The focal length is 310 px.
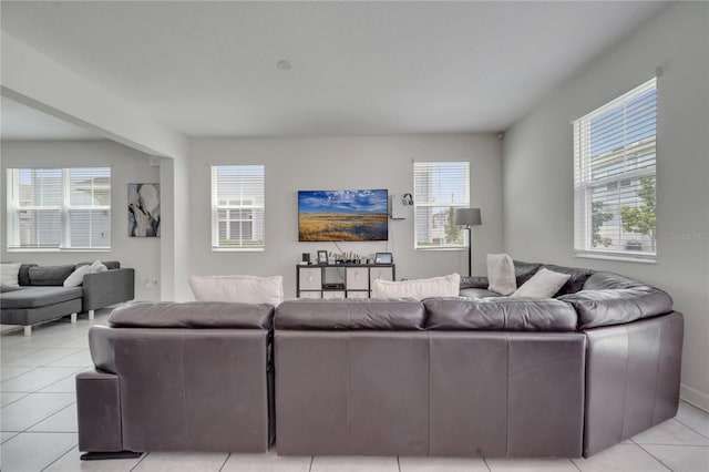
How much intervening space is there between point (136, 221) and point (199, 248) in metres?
1.13

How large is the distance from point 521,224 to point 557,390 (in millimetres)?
3404

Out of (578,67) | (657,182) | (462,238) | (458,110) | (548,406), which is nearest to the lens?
(548,406)

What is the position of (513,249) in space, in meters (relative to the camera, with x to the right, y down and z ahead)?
(2.40, 0.21, 4.67)

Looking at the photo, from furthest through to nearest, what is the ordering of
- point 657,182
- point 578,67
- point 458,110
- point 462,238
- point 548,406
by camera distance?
point 462,238 → point 458,110 → point 578,67 → point 657,182 → point 548,406

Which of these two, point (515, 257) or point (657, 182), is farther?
point (515, 257)

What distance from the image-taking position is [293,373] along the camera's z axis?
1481mm

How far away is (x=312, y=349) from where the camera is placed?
1478 mm

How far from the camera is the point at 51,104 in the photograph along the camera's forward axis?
2.84m

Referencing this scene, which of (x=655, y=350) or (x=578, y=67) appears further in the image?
(x=578, y=67)

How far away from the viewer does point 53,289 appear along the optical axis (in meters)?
4.12

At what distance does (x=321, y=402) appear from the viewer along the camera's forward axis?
4.86ft

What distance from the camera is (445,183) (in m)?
5.13

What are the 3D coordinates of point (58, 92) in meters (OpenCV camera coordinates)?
(-2.80, -1.36, 2.92)

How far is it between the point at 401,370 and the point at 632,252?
2417mm

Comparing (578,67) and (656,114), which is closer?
(656,114)

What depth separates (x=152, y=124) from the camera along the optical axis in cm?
422

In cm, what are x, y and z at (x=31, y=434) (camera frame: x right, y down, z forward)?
(-190, 117, 182)

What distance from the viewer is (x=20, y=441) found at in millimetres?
1756

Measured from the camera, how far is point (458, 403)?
4.83 ft

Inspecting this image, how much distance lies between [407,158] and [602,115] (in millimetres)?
2623

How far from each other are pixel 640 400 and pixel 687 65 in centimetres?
219

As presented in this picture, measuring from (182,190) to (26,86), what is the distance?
7.90ft
